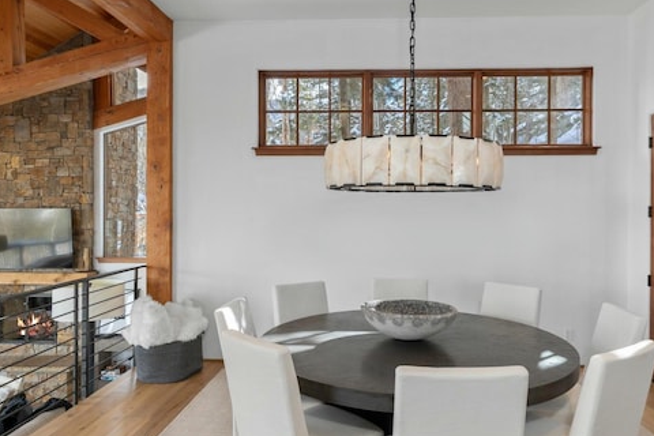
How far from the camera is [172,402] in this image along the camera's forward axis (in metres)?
3.35

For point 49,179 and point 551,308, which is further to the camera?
point 49,179

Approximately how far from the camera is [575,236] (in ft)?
13.1

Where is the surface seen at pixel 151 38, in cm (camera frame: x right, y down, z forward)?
(-149, -153, 413)

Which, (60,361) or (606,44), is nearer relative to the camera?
(606,44)

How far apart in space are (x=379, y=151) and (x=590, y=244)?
9.05 ft

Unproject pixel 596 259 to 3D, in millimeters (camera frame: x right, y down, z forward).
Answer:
(2270, 351, 3969)

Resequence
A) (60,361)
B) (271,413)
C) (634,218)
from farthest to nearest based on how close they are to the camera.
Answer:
1. (60,361)
2. (634,218)
3. (271,413)

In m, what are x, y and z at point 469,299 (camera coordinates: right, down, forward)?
(1.22, 0.69, 4.06)

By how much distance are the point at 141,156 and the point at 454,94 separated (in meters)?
4.43

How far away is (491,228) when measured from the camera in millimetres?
4035

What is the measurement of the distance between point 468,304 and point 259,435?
277 cm

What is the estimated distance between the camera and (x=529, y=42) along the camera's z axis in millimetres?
4026

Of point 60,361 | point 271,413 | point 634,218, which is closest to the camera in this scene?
point 271,413

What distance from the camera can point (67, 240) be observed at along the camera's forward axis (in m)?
6.13

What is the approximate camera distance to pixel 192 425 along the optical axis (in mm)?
2965

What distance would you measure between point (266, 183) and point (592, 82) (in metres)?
2.90

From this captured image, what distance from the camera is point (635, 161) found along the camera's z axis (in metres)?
3.87

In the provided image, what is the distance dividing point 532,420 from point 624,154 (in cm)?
288

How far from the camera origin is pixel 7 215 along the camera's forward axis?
6.28 m

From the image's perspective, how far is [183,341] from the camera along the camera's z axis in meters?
3.74

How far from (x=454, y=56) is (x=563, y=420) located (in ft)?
9.97
